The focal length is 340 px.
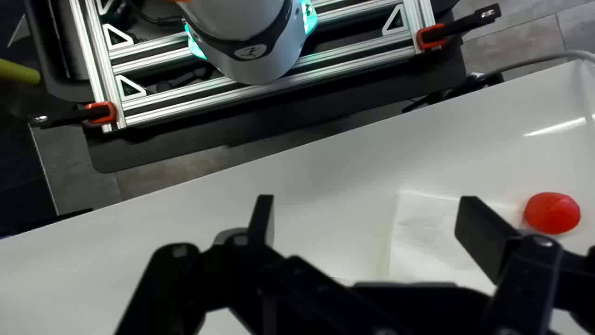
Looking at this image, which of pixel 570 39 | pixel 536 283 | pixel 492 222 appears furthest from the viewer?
pixel 570 39

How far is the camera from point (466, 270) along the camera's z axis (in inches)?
17.09

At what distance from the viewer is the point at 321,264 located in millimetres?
474

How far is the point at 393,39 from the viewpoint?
0.45m

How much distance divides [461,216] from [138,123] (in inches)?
16.42

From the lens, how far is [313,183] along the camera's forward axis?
1.567 ft

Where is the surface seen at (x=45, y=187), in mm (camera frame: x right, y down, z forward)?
(-930, 70, 1247)

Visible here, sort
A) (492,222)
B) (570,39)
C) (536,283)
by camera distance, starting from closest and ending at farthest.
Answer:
(536,283)
(492,222)
(570,39)

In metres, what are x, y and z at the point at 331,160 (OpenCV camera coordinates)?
(0.044, -0.011, 0.477)

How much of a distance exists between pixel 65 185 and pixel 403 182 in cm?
126.8

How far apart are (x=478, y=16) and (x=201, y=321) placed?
435 millimetres

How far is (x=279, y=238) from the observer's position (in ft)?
1.57

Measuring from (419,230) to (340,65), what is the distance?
0.795 feet

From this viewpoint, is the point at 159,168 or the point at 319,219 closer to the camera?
the point at 319,219

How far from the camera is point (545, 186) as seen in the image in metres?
0.46

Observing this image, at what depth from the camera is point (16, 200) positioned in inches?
45.34

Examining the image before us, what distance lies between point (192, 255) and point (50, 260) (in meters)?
0.52

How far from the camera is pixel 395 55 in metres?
0.45

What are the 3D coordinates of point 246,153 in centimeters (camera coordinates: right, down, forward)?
(-18.7, -5.3, 119.3)

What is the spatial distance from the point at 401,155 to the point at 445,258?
14.6 centimetres

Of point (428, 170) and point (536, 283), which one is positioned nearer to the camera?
point (536, 283)

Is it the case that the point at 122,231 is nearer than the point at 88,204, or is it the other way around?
the point at 122,231

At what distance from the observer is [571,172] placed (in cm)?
46.2
